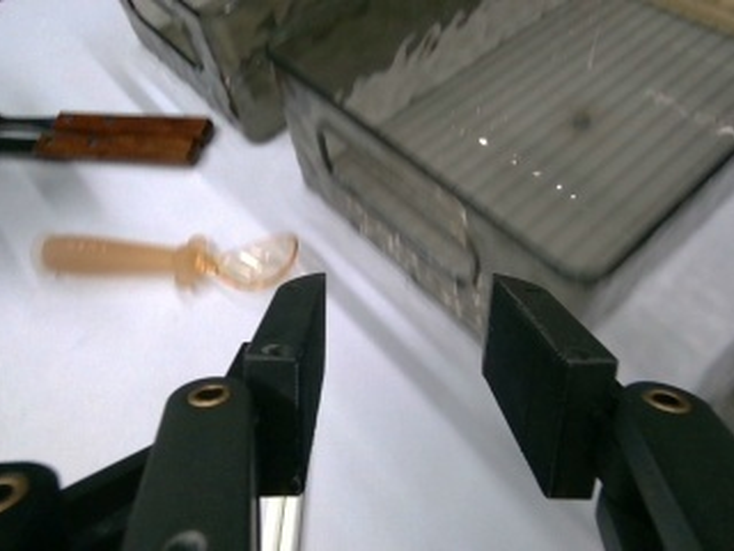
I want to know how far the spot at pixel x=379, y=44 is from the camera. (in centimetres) 23.5 cm
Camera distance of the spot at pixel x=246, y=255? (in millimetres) 235 mm
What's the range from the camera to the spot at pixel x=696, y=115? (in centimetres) 25.5 cm
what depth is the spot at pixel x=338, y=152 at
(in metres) 0.194 m
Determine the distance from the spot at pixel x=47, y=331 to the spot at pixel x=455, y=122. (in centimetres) 22.5 cm
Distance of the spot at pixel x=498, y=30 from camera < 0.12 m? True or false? False
